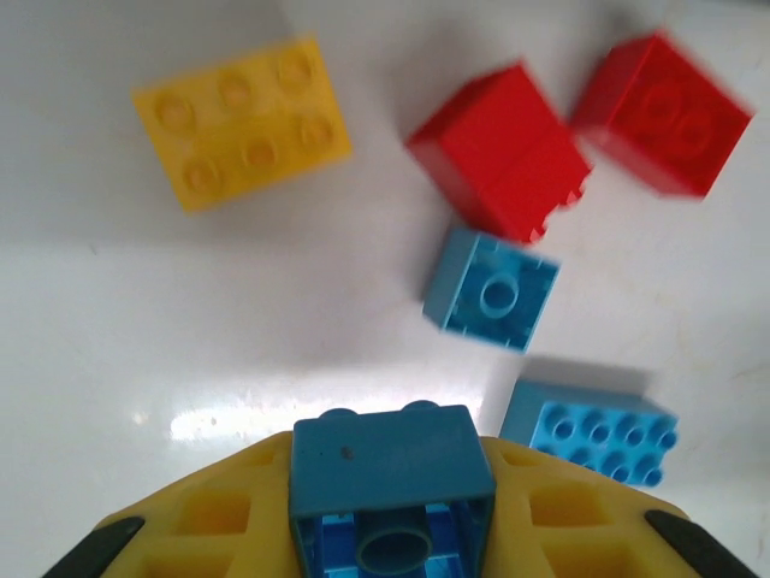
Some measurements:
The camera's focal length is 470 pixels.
If the photo were mistakenly rotated 180 degrees and then flipped left-to-right, which side of centre would the red lego located at column 651, row 108 be on, right or left?
(a) right
(b) left
Answer:
(a) right
The gripper is over the blue brick located at column 616, row 434 and must go to the square yellow lego located at column 242, row 125. Which way across the image should it move, right or left?
(a) right
(b) left
Answer:
(b) left
From the camera's view, is it untrue that the blue brick located at column 616, row 434 is not to the right of the blue lego located at column 391, row 488?
(a) no
(b) yes
Answer:
(b) yes
Suppose you skip the blue brick located at column 616, row 434 except when it is nearer the camera than the blue lego located at column 391, row 488. Do you skip the blue brick located at column 616, row 434?
(a) no
(b) yes
Answer:
(b) yes
To help someone find the blue lego located at column 391, row 488, should I tell them to look right of the square yellow lego located at column 242, row 125 in the image?
(a) no
(b) yes
Answer:
(b) yes
If two balls were rolled at equal speed straight from the camera, one to the red lego located at column 651, row 108 and one to the blue lego located at column 391, row 488, which object would be hit first, the red lego located at column 651, row 108 or the blue lego located at column 391, row 488?
(a) the red lego
(b) the blue lego
Answer:
(b) the blue lego
